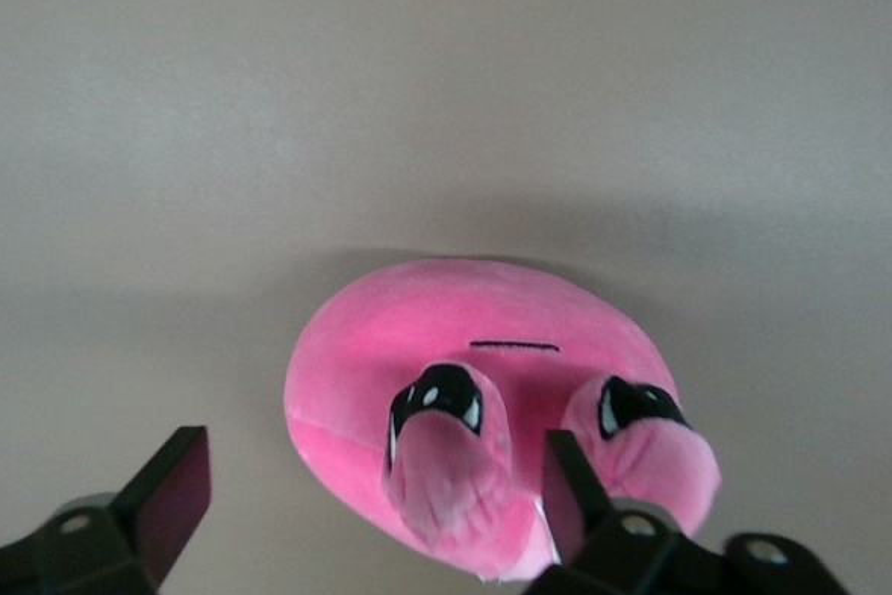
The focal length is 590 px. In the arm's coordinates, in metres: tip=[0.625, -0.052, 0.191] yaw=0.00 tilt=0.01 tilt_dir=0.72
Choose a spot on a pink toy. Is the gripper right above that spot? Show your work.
Pink toy: pixel (432, 376)
Going straight down, the gripper lands at: (383, 394)
Gap right in the picture ≈ 0.018 m
Gap up in the picture ≈ 0.016 m
Picture right, in the arm's axes = (cos(yaw), sin(yaw)) = (cos(0.00), sin(0.00)) = (1.000, 0.000)
Picture up, in the arm's axes = (-sin(yaw), cos(yaw)) = (0.000, 1.000)
Move = gap right × picture right + gap up × picture up = 0.018 × (1.000, 0.000) + 0.016 × (0.000, 1.000) = (0.018, 0.016) m
New position = tip + move = (0.625, -0.052) + (0.018, 0.016) = (0.643, -0.036) m
Length of the move = √(0.018² + 0.016²) = 0.024 m
Lined up (within 0.02 m)? 0.024 ≥ 0.02, so no
